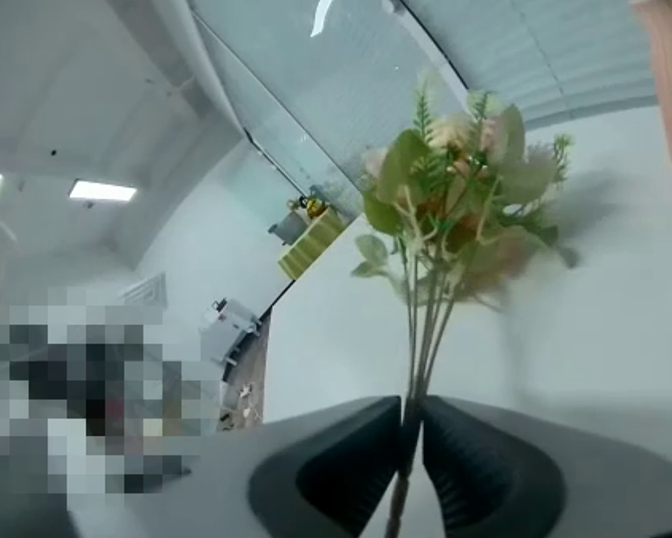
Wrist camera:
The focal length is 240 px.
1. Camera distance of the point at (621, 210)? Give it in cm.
Around 9.8 cm.
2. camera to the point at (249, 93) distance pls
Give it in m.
It's roughly 1.588 m from the lens.
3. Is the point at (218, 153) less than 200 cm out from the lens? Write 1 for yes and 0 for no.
0
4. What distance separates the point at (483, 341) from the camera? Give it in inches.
Somewhere near 5.6 in.
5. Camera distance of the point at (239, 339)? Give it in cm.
I'd say 396.2 cm.
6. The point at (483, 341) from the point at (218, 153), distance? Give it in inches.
Roughly 174.7 in in a straight line.
